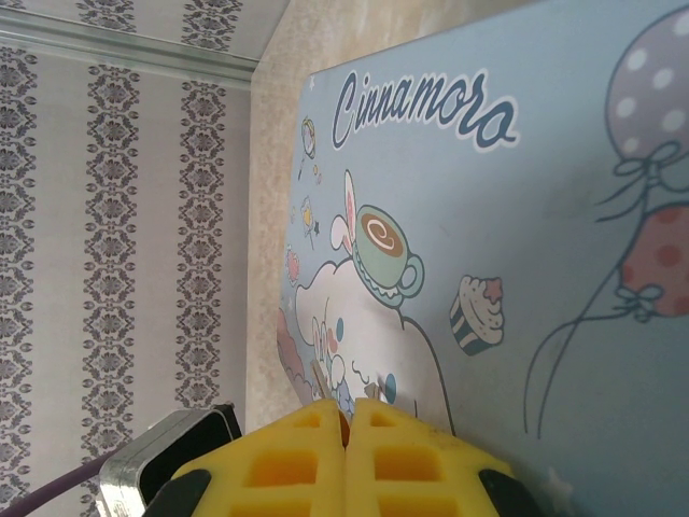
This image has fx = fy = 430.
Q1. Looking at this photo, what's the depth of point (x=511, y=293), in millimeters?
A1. 70 millimeters

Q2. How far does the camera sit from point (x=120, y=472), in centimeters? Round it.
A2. 15 centimeters

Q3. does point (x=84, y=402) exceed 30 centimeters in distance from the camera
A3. Yep

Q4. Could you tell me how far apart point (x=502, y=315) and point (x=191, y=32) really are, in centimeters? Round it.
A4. 70 centimeters

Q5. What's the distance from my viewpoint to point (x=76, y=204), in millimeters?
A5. 629 millimeters

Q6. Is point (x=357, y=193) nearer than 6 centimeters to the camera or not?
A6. Nope

